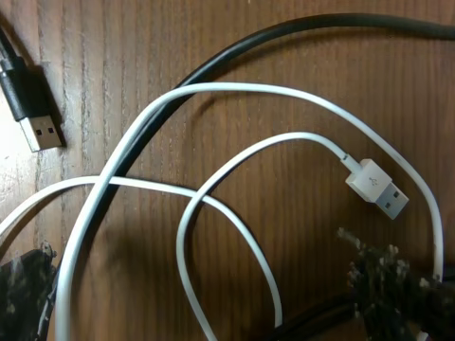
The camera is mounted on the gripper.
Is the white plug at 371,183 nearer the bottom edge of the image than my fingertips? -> No.
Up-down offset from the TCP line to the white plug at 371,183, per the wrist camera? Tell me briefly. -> 12 mm up in the tool frame.
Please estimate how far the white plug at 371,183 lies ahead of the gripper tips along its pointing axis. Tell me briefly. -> 43 mm from the fingertips.
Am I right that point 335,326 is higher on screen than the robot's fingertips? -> No.
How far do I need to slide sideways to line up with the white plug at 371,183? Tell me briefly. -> Best guess: 74 mm right.
